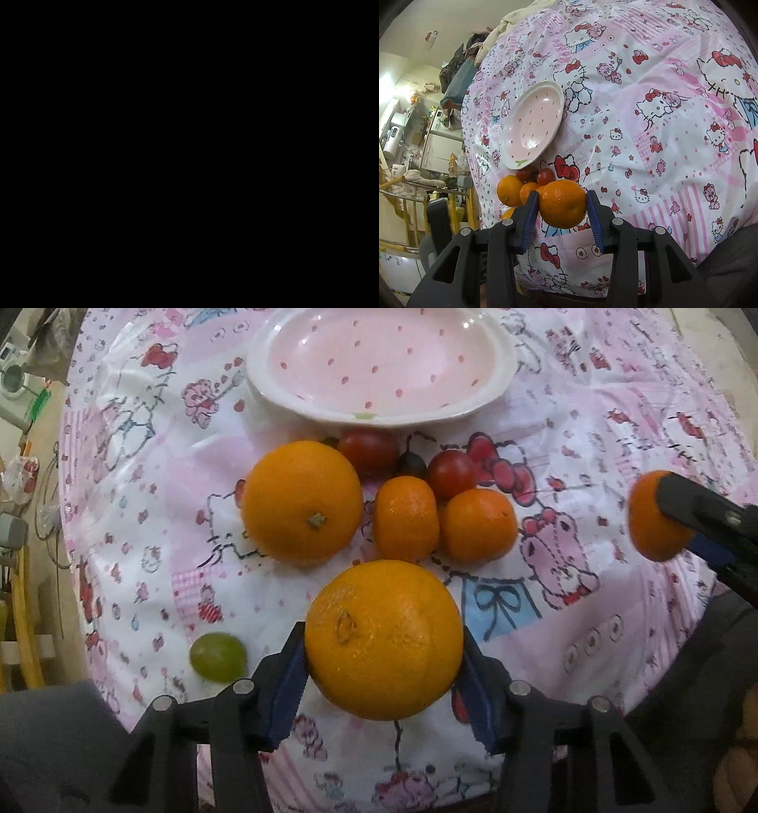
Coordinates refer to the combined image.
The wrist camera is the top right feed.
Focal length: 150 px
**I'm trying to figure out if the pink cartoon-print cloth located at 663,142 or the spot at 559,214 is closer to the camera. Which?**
spot at 559,214

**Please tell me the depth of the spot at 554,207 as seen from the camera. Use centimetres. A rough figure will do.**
11

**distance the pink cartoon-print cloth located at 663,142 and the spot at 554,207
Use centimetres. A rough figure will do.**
13

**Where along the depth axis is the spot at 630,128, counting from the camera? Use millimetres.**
166

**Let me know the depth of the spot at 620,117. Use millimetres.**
179

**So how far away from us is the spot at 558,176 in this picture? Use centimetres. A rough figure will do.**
23

